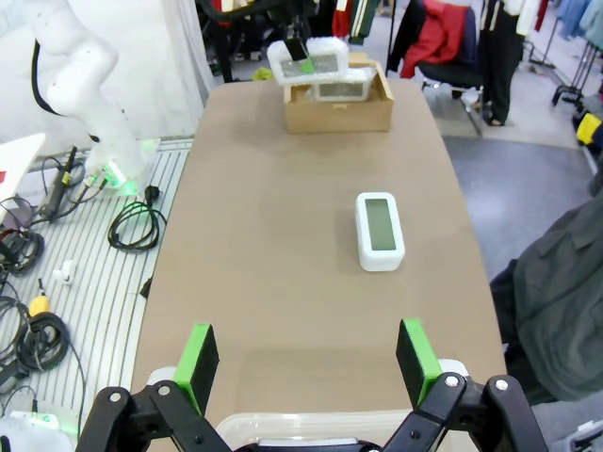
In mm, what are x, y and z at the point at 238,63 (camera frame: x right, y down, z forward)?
(-556, -1474, 2698)

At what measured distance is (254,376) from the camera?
47.6 cm

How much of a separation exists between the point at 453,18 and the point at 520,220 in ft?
4.540

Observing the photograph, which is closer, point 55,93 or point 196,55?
point 55,93

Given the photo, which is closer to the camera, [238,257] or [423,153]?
[238,257]

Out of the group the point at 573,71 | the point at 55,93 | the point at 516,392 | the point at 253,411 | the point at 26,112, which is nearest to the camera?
the point at 516,392

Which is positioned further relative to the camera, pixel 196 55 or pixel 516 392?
pixel 196 55

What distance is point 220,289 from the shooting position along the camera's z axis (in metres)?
0.562

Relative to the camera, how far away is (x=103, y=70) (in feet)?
2.135

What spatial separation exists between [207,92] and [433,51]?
157.8 centimetres

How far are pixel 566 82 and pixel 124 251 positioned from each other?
13.664ft

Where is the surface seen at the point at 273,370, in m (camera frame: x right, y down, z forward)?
(-0.043, 0.204, 0.480)

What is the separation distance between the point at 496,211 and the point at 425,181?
1360 millimetres

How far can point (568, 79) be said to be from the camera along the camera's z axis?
2.699m

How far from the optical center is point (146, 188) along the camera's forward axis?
84.5 centimetres

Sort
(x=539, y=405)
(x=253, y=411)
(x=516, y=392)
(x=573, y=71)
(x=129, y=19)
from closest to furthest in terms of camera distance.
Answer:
(x=516, y=392) → (x=253, y=411) → (x=539, y=405) → (x=129, y=19) → (x=573, y=71)

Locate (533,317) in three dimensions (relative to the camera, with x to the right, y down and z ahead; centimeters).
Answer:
(48.9, 17.9, 59.5)

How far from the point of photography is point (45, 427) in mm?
460

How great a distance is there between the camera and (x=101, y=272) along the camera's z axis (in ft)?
2.438

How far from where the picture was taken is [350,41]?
1.531 m

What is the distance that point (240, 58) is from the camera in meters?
2.725

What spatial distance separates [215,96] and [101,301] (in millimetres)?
626

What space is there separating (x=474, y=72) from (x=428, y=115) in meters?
1.559
